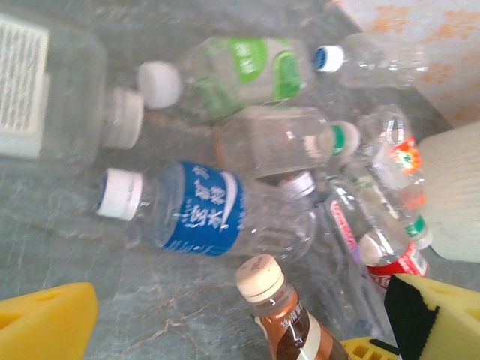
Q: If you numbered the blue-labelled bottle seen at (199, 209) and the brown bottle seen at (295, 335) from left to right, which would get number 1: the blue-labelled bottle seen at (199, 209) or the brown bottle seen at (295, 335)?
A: the blue-labelled bottle
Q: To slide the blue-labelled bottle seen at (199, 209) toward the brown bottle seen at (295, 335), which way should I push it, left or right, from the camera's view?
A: right
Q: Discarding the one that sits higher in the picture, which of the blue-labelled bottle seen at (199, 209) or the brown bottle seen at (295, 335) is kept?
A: the brown bottle
